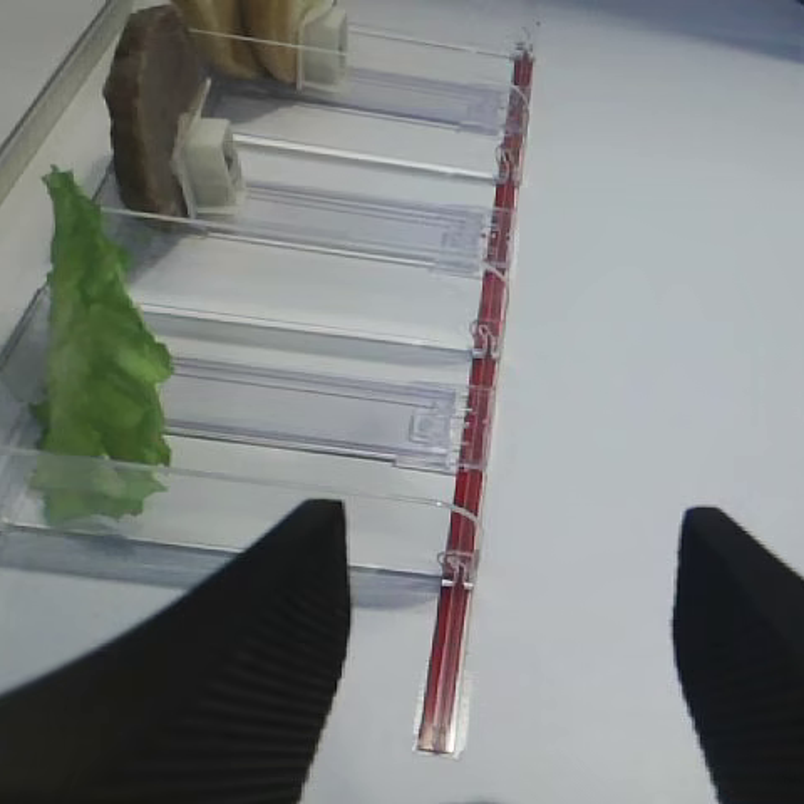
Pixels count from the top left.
From the viewpoint of someone facing the lens, which side is the lettuce seen at x=92, y=360 on when compared to the red strip seen at x=484, y=384, right or left?
1. left
2. right
2
A pointer held at the lettuce seen at x=92, y=360 should indicate the red strip seen at x=484, y=384. Which way in the image does it aim horizontally, right or left?
1. left
2. right
2
